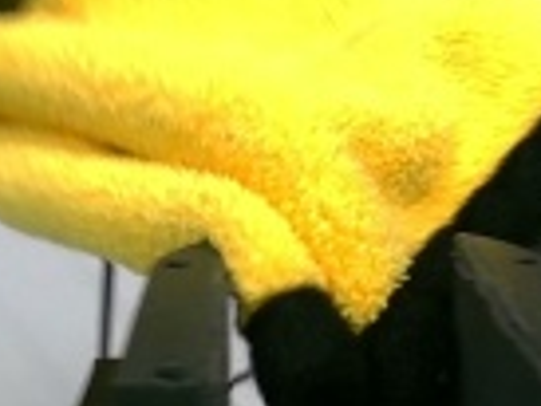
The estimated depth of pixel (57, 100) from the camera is 15 centimetres.
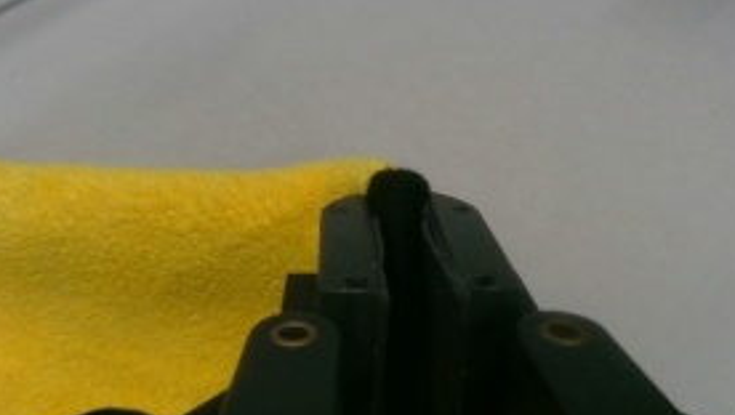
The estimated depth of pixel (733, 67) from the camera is 22 centimetres.
